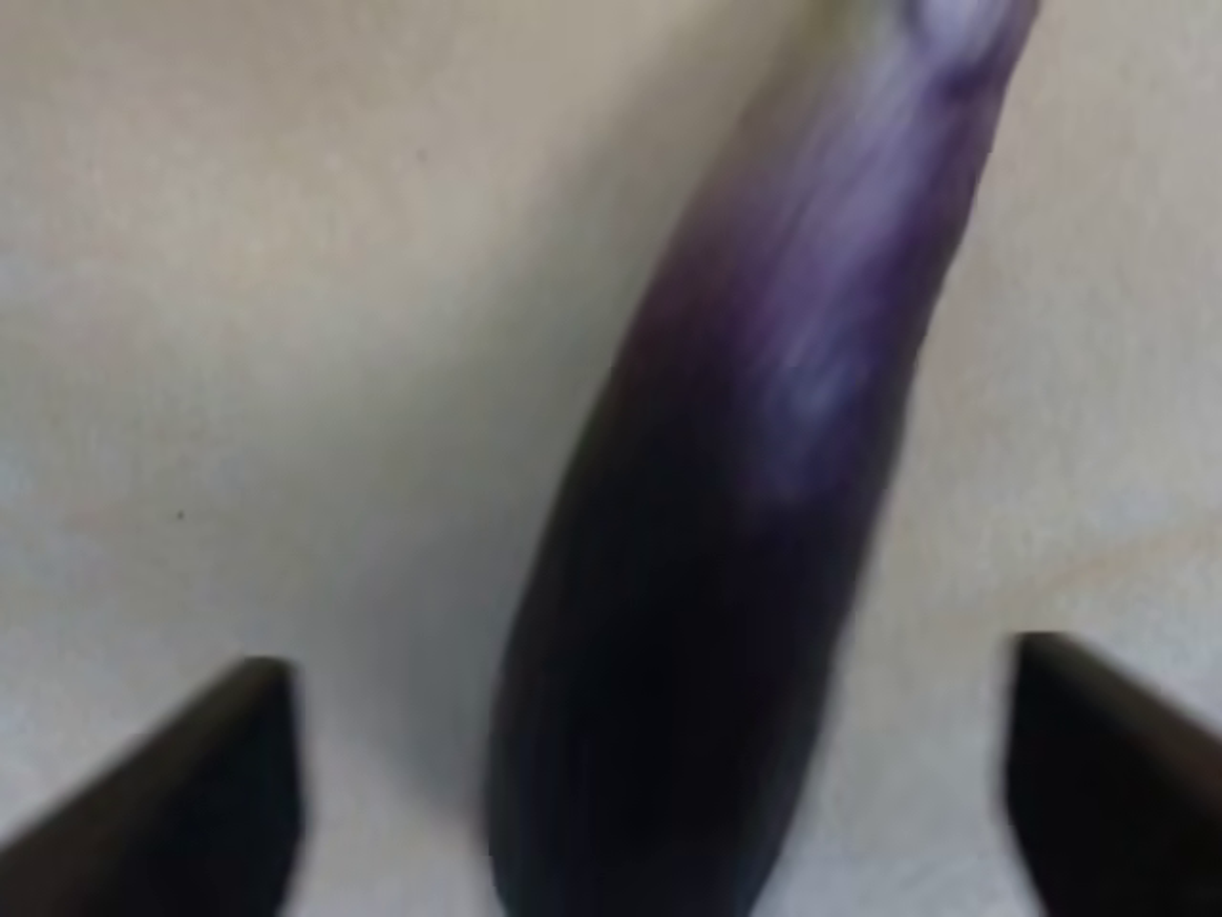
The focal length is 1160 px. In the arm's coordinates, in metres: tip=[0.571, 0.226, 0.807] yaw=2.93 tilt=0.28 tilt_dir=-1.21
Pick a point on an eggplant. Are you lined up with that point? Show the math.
Eggplant: at (613, 768)
Spot straight below the gripper: (673, 658)
Gap right in the picture ≈ -0.008 m
Gap up in the picture ≈ -0.015 m
Picture right, in the arm's axes = (cos(yaw), sin(yaw)) = (cos(2.93), sin(2.93)) = (-0.978, 0.210)
Picture up, in the arm's axes = (-sin(yaw), cos(yaw)) = (-0.210, -0.978)
Move = gap right * picture right + gap up * picture up = -0.008 * (-0.978, 0.210) + (-0.015) * (-0.210, -0.978) = (0.011, 0.013) m
Goal = tip + move = (0.571, 0.226) + (0.011, 0.013) = (0.582, 0.239) m
Distance to move = sqrt(0.011^2 + 0.013^2) = 0.017 m
Lined up (within 0.02 m)? 0.017 < 0.02, so yes
